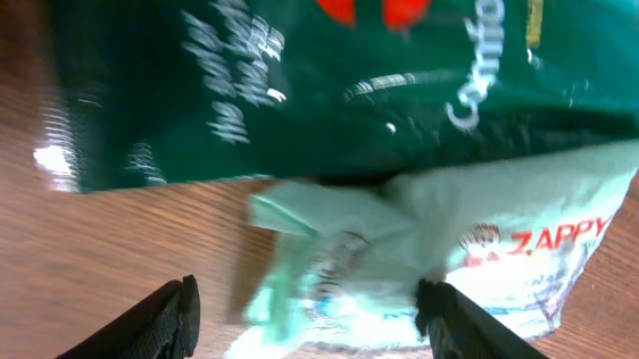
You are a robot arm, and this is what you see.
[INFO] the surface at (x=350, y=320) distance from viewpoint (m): 0.11
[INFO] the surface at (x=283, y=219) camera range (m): 0.11
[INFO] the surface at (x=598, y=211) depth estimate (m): 0.11
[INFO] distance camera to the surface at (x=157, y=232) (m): 0.12
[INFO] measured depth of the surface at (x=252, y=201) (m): 0.11
